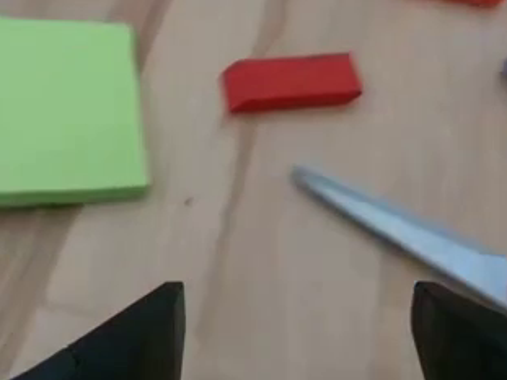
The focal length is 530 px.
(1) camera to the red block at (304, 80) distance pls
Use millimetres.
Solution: 190mm
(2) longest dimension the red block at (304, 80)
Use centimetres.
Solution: 4.9cm
